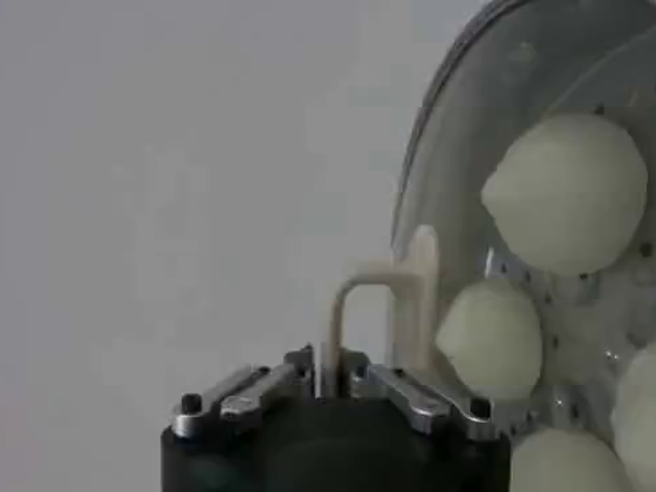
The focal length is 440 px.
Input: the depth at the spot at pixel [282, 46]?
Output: I'd estimate 46.9cm.
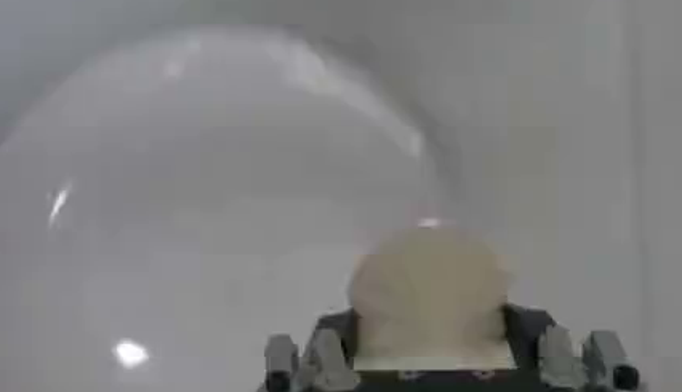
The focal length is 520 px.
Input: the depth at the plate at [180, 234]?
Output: I'd estimate 36.2cm.
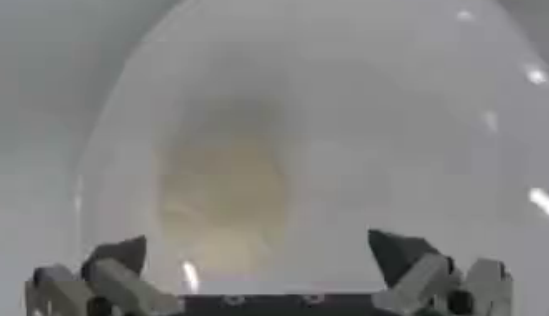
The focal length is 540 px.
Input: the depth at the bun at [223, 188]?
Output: I'd estimate 32.5cm.
